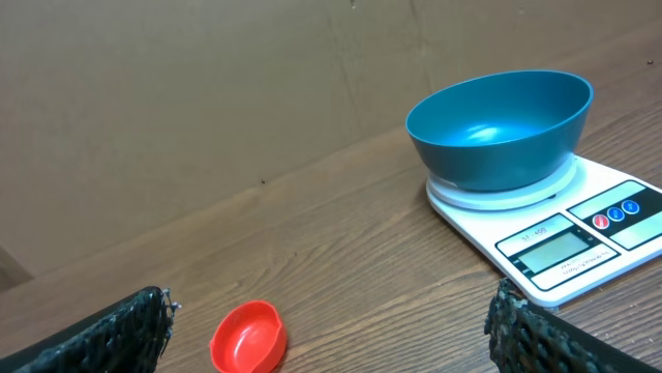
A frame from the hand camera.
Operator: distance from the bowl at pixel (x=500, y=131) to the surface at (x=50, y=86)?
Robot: They're about 24.4 inches apart.
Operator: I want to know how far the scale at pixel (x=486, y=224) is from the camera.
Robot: Maybe 12.1 inches.
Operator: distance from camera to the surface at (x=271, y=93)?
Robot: Looks like 22.0 inches.
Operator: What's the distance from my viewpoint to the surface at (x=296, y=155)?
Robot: Depth: 24.0 inches.
